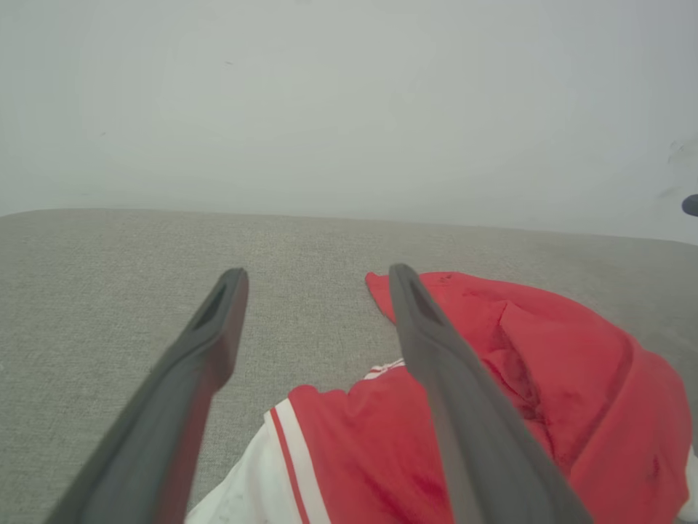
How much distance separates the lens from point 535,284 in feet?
1.238

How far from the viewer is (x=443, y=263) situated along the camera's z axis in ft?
1.296

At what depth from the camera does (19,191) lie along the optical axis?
0.587 m

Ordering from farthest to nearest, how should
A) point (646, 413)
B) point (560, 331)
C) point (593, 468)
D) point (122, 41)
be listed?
1. point (122, 41)
2. point (560, 331)
3. point (646, 413)
4. point (593, 468)

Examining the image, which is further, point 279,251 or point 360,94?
point 360,94

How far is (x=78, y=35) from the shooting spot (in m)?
0.467

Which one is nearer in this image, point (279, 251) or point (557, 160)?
point (279, 251)

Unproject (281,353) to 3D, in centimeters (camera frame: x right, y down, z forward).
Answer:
(-5.1, 6.8, 26.7)

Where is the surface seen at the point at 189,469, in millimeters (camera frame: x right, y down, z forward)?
(-29, 38, 64)

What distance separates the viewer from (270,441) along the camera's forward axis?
20.7 centimetres

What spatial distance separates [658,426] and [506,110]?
533mm

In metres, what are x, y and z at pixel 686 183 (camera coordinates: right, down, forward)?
(0.667, -0.156, 0.691)

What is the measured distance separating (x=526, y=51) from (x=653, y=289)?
0.386 metres

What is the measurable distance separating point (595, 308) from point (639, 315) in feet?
0.154

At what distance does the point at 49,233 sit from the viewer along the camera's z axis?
1.239 ft

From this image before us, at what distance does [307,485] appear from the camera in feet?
0.630

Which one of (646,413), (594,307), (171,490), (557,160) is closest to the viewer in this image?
(171,490)

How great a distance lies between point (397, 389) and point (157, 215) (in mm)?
379

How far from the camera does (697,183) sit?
0.693 meters

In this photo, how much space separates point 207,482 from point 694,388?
37.1 cm

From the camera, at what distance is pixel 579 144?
62.7cm

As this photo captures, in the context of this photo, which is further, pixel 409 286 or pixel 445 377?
pixel 409 286

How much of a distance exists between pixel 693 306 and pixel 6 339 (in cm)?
65.1
